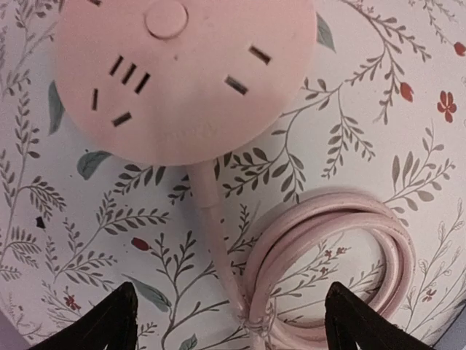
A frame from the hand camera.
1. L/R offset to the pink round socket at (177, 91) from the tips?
1.7cm left
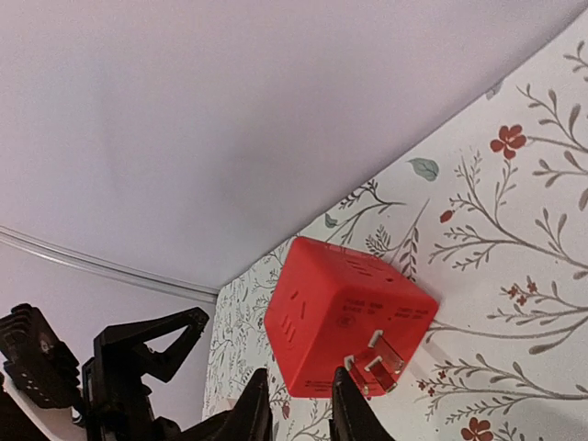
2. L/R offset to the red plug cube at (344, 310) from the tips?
1.7cm right
